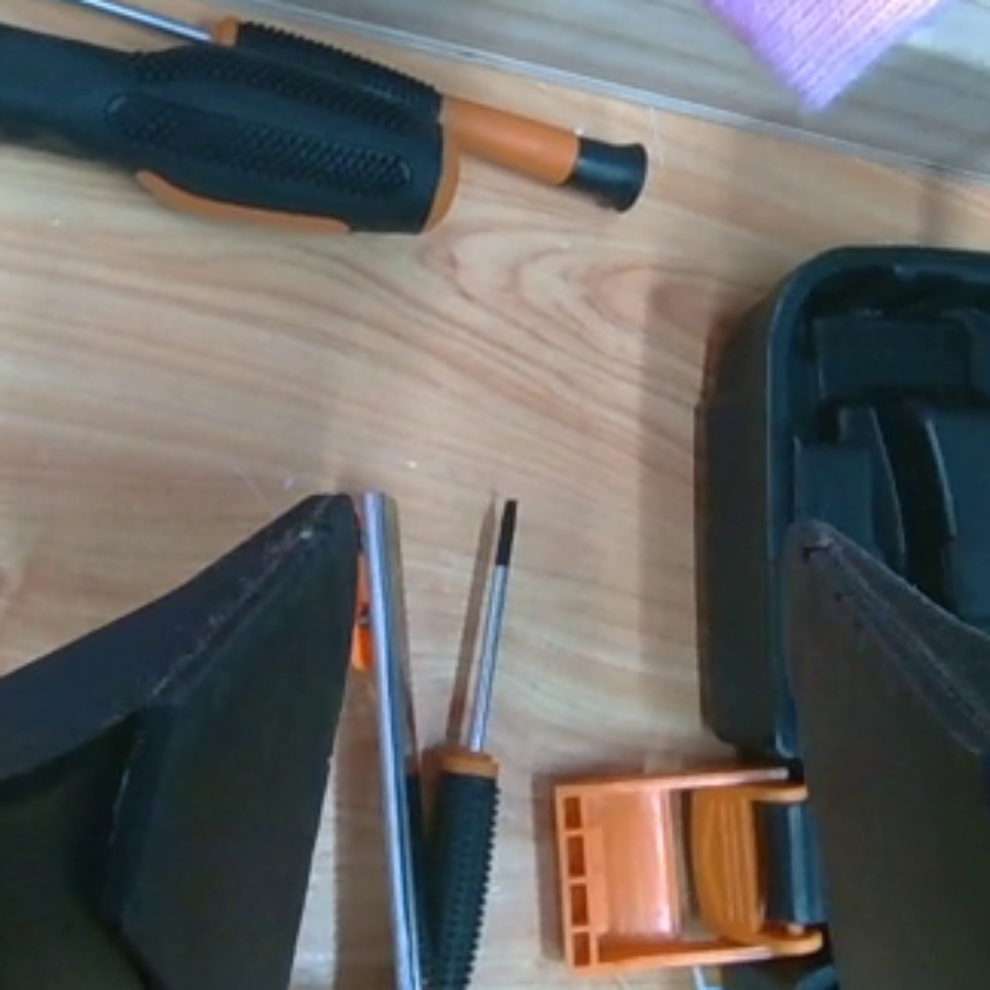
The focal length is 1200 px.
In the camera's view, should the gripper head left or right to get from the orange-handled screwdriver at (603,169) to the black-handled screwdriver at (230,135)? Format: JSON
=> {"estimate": "left"}
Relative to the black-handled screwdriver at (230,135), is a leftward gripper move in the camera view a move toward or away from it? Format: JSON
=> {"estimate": "toward"}
